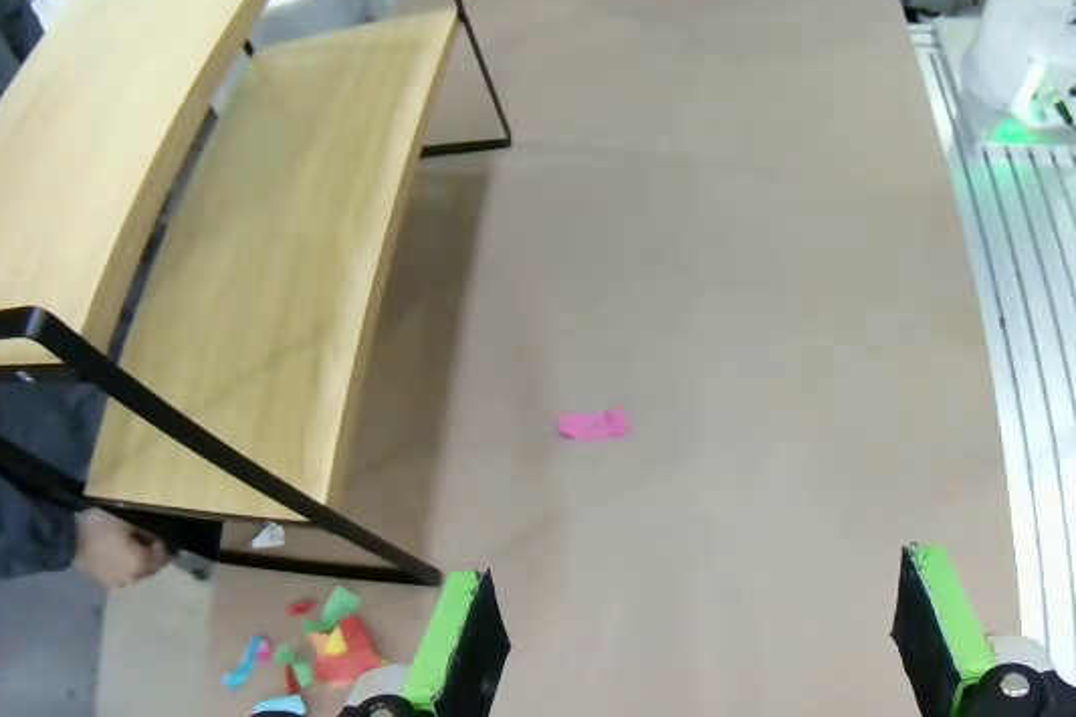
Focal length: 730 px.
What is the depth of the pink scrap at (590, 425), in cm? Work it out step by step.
Real span ~ 5.1 cm
Edge pixels: (558, 429), (628, 422)
Apparent span = sqrt((628 - 558)**2 + (429 - 422)**2) = 70 px
Depth = focal length * real span / apparent span = 730 * 5.1 / 70 = 53.2 cm
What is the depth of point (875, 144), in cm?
61.6
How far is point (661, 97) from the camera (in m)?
0.669
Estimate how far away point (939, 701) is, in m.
0.102
